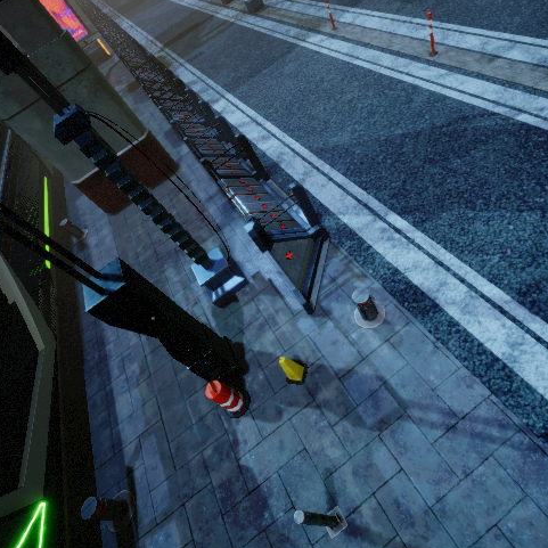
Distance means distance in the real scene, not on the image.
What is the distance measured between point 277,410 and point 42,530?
3.37m

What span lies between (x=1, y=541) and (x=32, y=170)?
10292 mm

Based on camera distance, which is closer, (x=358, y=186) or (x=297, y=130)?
(x=358, y=186)

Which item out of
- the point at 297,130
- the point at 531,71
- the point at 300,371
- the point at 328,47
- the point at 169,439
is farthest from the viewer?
the point at 328,47

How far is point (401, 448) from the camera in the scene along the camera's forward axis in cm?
416

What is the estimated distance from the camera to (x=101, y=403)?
6469 mm

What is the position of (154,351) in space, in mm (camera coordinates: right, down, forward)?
(-2042, 1321, 6618)

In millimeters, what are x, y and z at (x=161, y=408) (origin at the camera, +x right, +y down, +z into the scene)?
(-1698, 2040, 5898)

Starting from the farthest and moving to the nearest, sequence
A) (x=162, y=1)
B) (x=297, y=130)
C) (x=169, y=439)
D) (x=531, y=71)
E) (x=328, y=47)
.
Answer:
1. (x=162, y=1)
2. (x=328, y=47)
3. (x=297, y=130)
4. (x=531, y=71)
5. (x=169, y=439)

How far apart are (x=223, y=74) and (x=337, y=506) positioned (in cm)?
1288

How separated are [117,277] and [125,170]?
62.6 inches

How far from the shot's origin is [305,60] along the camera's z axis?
34.6ft

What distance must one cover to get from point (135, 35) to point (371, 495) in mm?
25322

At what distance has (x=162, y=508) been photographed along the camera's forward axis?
503cm

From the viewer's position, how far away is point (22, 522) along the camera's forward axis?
503 cm

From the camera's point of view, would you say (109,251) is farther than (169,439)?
Yes

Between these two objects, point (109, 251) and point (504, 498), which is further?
point (109, 251)

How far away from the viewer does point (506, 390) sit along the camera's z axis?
3981mm

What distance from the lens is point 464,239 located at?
518 centimetres

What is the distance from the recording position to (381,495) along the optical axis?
4022 millimetres

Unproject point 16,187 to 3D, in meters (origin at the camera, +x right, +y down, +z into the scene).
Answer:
(-6.60, -2.27, 9.87)

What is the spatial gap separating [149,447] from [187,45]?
16.7m

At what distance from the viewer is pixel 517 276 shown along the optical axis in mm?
4566
